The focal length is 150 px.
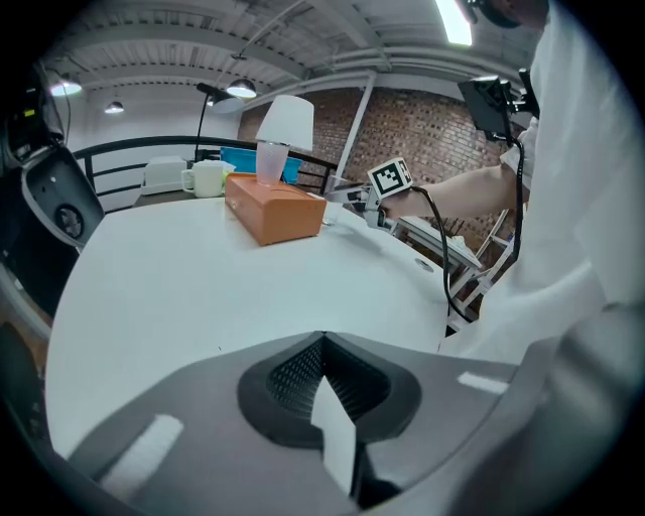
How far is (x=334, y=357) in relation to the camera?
0.296ft

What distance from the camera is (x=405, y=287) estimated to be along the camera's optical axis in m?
0.283

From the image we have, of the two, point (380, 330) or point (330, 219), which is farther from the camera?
point (330, 219)

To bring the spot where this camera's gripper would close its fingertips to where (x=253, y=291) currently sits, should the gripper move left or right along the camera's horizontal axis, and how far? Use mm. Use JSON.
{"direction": "left", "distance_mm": 91}

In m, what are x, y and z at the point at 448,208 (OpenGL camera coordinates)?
(0.284, 0.113, -0.272)

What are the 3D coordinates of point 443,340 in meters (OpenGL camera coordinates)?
(0.199, -0.133, -0.191)

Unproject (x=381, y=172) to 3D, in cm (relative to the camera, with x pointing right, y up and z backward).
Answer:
(12.0, 17.3, -27.1)

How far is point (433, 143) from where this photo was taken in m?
1.315

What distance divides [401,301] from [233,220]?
374 mm

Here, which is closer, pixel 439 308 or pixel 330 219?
pixel 439 308

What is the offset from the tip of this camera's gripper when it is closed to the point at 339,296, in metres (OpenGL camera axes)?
(0.017, -0.001, -0.102)

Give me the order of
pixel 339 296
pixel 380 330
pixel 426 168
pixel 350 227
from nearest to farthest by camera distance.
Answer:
1. pixel 380 330
2. pixel 339 296
3. pixel 350 227
4. pixel 426 168

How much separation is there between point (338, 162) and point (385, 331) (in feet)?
8.683

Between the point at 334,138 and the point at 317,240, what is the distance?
2681 millimetres

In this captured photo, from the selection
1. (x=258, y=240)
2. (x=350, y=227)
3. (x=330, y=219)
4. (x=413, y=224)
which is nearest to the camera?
(x=258, y=240)

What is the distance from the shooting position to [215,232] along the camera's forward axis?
0.247 metres

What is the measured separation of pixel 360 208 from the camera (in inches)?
14.91

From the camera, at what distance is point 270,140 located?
40.8 centimetres

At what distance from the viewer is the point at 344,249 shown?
0.335 m

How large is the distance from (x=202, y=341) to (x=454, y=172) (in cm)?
227.4

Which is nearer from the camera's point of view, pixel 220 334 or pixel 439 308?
pixel 220 334

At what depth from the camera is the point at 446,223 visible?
1443mm

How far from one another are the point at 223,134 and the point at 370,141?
5242 mm

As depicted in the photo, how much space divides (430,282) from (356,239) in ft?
0.741

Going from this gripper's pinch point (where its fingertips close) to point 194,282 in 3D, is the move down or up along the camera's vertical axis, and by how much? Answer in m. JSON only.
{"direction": "up", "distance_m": 0.024}

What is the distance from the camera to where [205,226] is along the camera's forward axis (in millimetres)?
253

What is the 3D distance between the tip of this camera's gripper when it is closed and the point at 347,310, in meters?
0.090
